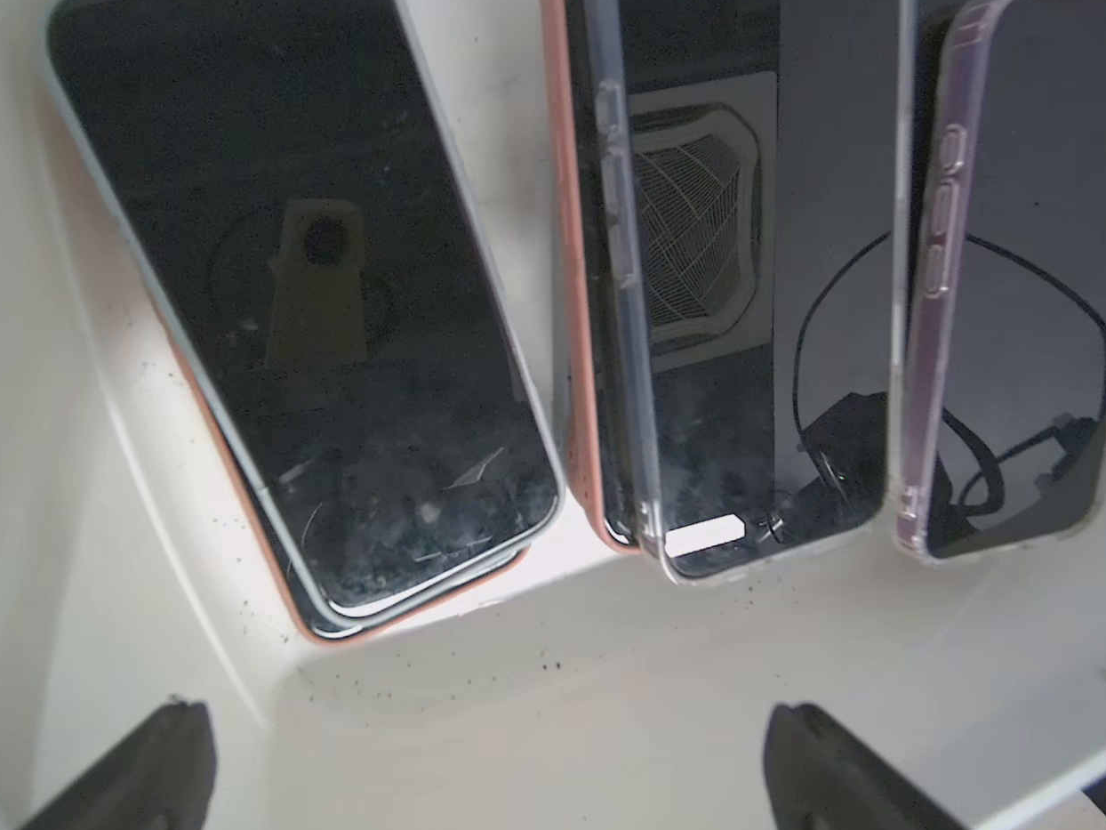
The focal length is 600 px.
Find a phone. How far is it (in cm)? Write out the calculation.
Pixel: (245, 97)
Edge pixels: (169, 329), (472, 212)
Size in pixels = sqrt((472 - 169)^2 + (329 - 212)^2) = 325 px
True size: about 7.1 cm
Distance from the camera = focal length * true size / size in pixels = 600 * 7.1 / 325 = 13.1 cm
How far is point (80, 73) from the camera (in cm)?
11.5
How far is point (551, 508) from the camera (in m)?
0.160
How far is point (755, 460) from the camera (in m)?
0.153
